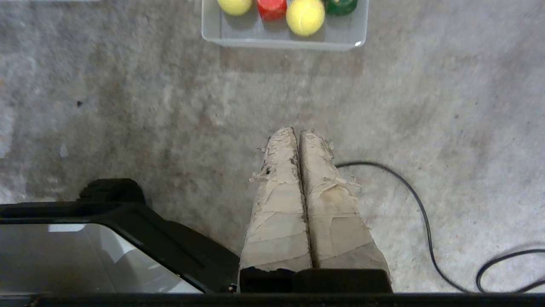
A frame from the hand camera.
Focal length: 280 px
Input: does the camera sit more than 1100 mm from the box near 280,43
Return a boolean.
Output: false
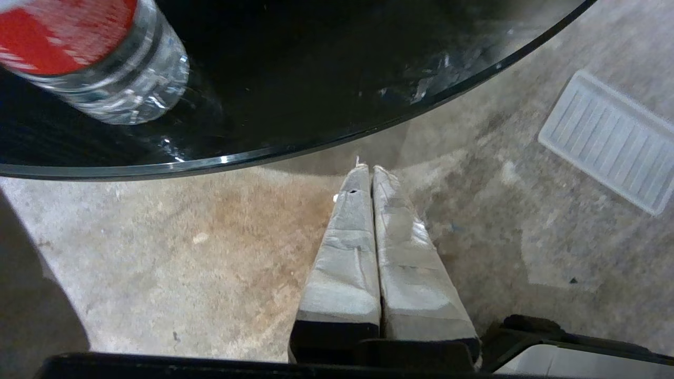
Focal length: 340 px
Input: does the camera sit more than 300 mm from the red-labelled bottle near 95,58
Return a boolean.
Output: false
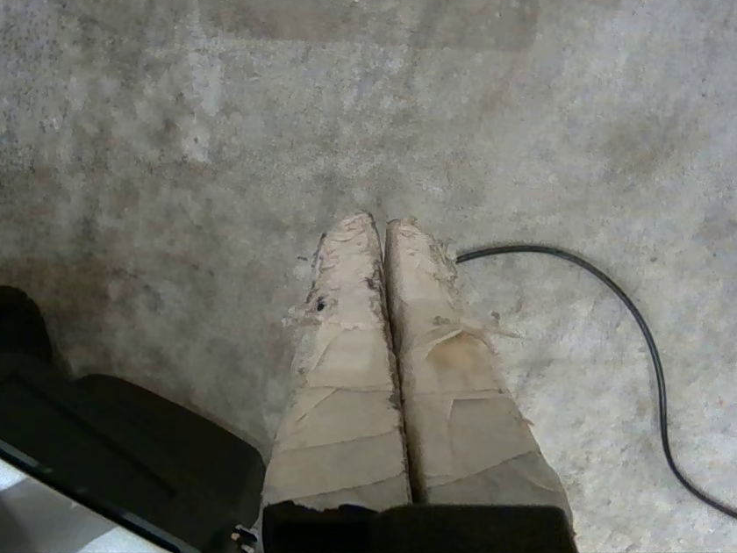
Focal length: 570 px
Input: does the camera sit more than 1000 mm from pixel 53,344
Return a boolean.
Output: false
